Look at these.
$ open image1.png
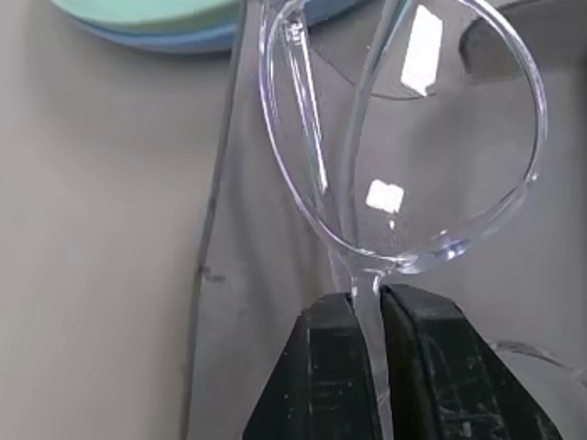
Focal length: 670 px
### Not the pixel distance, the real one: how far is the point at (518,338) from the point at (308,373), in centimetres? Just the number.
6.6

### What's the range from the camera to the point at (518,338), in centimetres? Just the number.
12.4

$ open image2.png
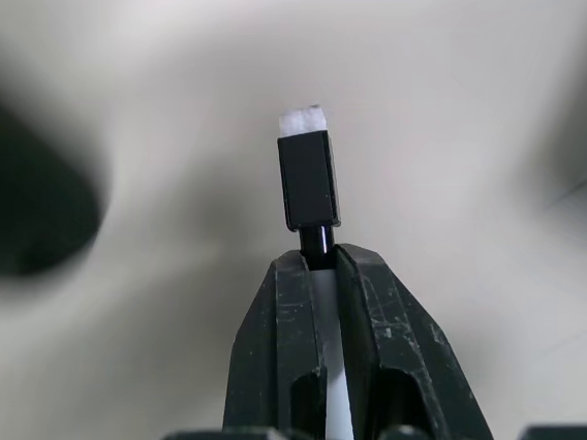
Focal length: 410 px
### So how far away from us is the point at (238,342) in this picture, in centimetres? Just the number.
6.7

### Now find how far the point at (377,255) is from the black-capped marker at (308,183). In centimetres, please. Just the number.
2.3

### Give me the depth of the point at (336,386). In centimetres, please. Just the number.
8.9

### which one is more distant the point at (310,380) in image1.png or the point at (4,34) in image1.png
point at (4,34) in image1.png

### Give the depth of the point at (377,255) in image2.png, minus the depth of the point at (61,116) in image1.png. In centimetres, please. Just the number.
-10.8

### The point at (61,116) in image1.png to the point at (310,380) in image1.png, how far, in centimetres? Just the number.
15.1

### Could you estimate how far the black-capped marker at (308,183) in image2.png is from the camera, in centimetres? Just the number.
9.5

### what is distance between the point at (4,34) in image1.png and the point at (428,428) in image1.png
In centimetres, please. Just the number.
20.9

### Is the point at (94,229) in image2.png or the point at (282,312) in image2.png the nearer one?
point at (282,312) in image2.png

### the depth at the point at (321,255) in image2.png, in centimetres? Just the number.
9.5

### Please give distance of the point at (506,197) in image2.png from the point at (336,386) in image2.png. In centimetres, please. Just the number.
7.9

